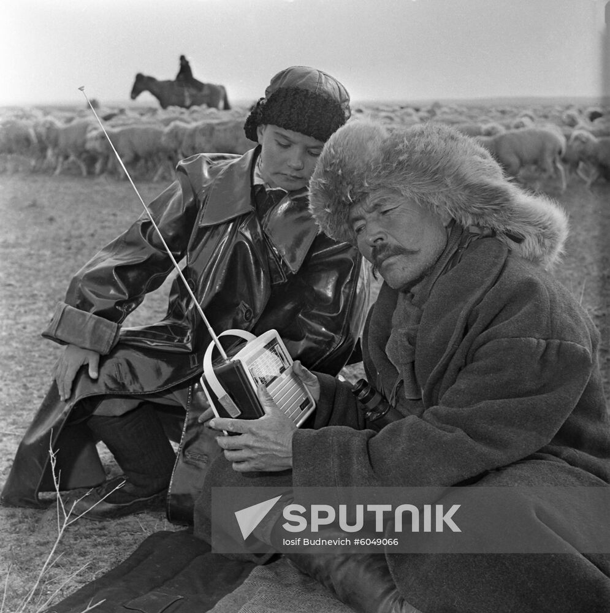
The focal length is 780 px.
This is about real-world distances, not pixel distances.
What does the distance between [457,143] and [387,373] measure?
0.60 meters

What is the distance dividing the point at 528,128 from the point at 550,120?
0.31ft

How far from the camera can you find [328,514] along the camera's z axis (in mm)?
1810

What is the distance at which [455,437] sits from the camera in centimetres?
157

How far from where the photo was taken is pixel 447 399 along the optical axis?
1.63m

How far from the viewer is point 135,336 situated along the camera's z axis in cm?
221

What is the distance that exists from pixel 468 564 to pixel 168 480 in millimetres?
1097

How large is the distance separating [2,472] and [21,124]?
1.16 m

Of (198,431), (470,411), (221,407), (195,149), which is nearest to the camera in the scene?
(470,411)

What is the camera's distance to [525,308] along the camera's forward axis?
5.21ft

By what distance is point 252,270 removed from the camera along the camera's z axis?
2168 mm

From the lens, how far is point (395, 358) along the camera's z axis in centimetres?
185

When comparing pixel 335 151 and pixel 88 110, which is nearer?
pixel 335 151

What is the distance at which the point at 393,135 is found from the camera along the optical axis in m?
1.73

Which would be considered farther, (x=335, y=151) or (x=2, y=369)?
(x=2, y=369)

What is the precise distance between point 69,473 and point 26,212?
4.88 ft

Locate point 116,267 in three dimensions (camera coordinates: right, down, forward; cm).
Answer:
(-53, -11, 217)

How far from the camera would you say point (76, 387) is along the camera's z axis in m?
2.20

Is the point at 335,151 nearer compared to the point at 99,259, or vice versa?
the point at 335,151

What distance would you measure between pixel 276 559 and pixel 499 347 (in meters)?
0.91

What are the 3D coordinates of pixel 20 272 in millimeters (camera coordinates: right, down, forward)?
(-1339, -160, 3650)

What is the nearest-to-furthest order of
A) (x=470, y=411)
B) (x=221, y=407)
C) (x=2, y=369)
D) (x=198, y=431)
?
(x=470, y=411), (x=221, y=407), (x=198, y=431), (x=2, y=369)

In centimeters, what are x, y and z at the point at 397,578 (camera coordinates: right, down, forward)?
(20, 59, 169)
